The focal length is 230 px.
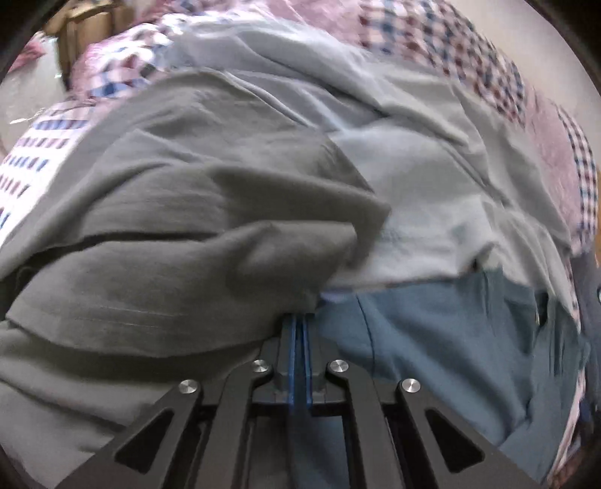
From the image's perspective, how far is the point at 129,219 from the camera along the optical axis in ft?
0.255

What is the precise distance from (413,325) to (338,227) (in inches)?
3.47

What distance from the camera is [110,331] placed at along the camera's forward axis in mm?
67

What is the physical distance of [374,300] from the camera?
14.6 centimetres

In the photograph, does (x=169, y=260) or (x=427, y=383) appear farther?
(x=427, y=383)

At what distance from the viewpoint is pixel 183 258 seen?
83mm

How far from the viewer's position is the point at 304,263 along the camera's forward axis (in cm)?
10.4

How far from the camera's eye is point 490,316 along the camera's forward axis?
0.156 metres

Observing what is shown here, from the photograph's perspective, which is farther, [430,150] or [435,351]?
[430,150]

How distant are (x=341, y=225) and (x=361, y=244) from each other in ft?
0.118

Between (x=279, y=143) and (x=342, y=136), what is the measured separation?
0.058 meters

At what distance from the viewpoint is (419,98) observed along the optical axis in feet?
0.807

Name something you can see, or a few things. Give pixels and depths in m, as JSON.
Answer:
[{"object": "teal shirt", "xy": [432, 331], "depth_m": 0.138}]

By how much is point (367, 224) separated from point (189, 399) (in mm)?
129

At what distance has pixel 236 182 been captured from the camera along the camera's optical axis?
0.327 feet

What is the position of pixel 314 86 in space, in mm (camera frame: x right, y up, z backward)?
(21, 189, -199)

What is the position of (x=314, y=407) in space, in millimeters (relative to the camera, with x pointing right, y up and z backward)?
(6, -46, -63)

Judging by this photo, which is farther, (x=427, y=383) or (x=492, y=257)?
(x=492, y=257)
